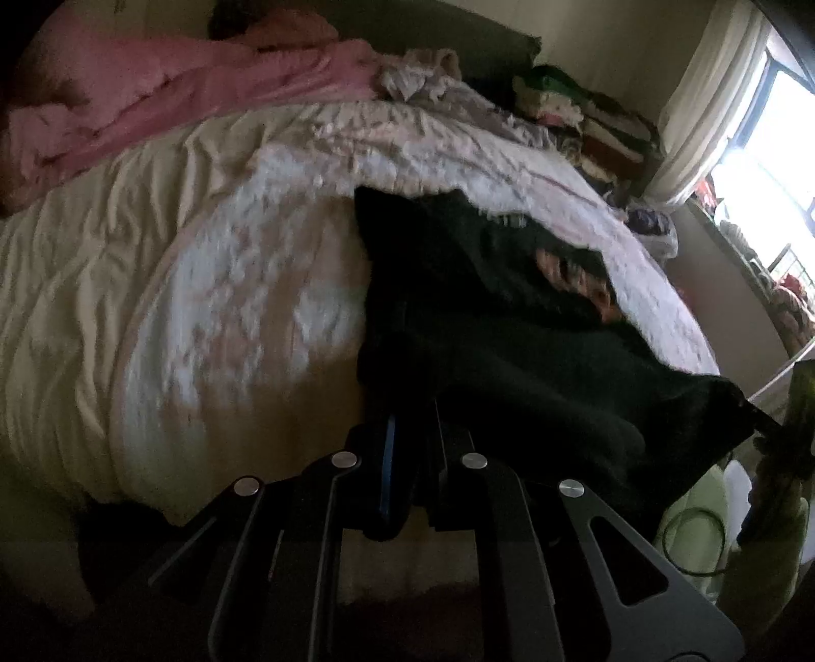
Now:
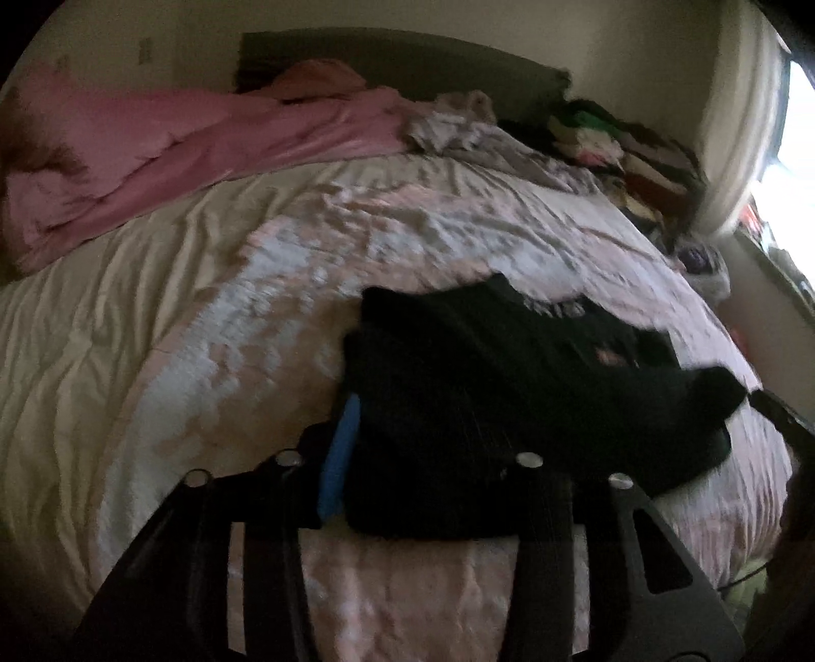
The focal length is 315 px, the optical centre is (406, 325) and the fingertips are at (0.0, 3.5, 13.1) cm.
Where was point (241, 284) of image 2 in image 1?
[253, 185]
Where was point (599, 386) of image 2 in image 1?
[536, 273]
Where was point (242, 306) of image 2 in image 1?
[257, 199]
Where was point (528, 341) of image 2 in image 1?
[480, 233]
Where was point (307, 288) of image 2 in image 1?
[309, 188]
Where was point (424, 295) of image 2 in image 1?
[402, 195]
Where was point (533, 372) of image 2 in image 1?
[483, 253]
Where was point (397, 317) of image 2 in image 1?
[384, 204]
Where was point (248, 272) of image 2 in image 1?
[257, 177]
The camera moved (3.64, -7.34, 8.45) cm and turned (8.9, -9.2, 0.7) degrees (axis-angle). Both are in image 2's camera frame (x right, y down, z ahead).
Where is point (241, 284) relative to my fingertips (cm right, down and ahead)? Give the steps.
Match in image 1: (253, 185)
Lens distortion: too large to triangulate
Estimated depth ≈ 29.0 cm
Right of the camera ≈ -17.0 cm
Down from the camera ≈ -4.1 cm
From the fingertips = (right, down, depth) − fingertips = (-17.0, -4.1, 29.0) − (0.0, 3.5, 13.1) = (-17.0, -7.6, 15.9) cm
Between the fingers? no
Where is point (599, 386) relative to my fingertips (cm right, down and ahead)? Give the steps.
Match in image 1: (536, 273)
Lens distortion: too large to triangulate
Estimated depth ≈ 24.1 cm
Right of the camera ≈ 17.4 cm
Down from the camera ≈ 5.5 cm
From the fingertips = (right, down, depth) − fingertips = (17.4, 5.5, 24.1) − (0.0, 3.5, 13.1) = (17.4, 2.0, 11.0) cm
Between the fingers? no
